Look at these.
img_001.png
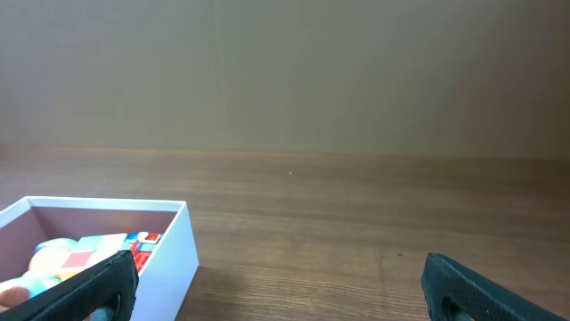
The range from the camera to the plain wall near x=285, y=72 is 571 mm.
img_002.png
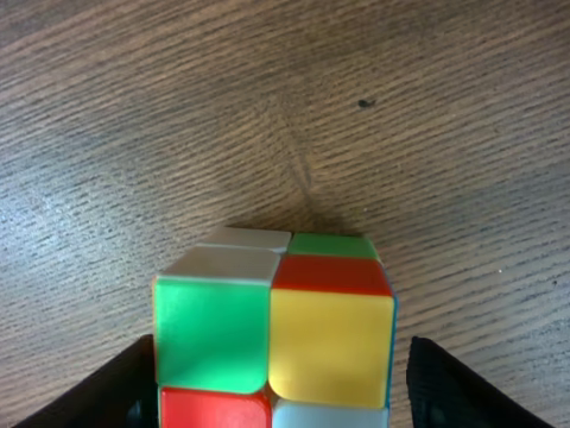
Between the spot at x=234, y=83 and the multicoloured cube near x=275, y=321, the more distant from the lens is the spot at x=234, y=83.
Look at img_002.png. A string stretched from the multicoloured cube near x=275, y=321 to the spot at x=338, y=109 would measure 71 mm.
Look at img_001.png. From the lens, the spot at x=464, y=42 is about 507 mm away.
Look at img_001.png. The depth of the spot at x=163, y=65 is 594 mm.
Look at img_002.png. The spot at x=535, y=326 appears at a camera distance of 125 mm.
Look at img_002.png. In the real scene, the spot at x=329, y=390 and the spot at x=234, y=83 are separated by 91 mm, point to point.
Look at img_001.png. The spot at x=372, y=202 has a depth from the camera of 459 mm.
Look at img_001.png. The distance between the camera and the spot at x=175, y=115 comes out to 641 mm.
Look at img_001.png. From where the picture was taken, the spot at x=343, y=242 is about 377 mm away.
